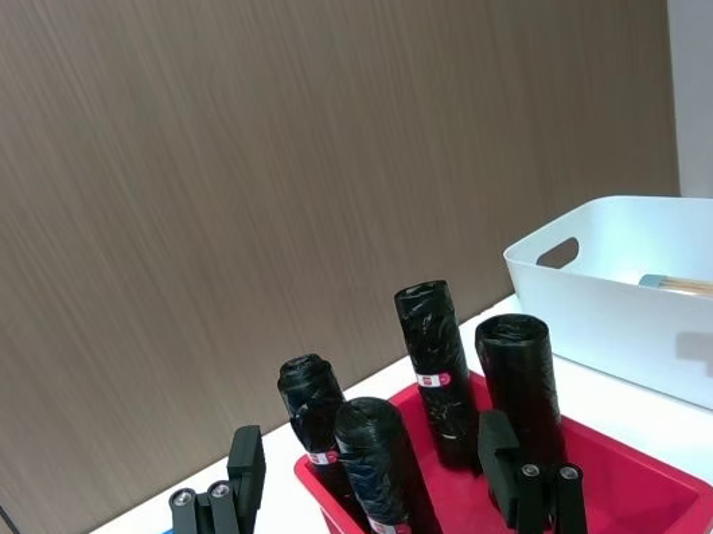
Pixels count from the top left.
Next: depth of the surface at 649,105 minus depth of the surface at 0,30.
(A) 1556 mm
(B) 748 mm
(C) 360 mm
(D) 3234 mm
(C)

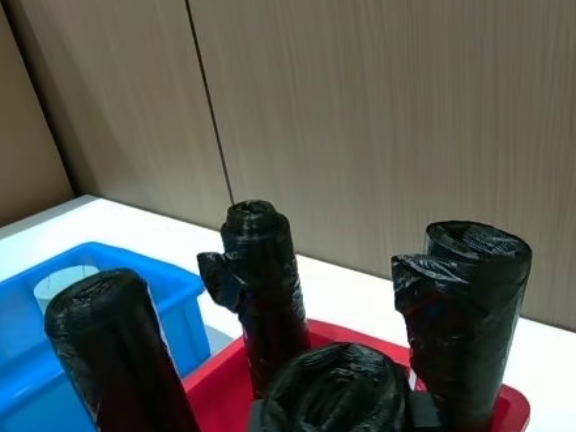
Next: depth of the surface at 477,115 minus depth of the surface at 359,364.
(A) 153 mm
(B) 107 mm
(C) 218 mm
(C)

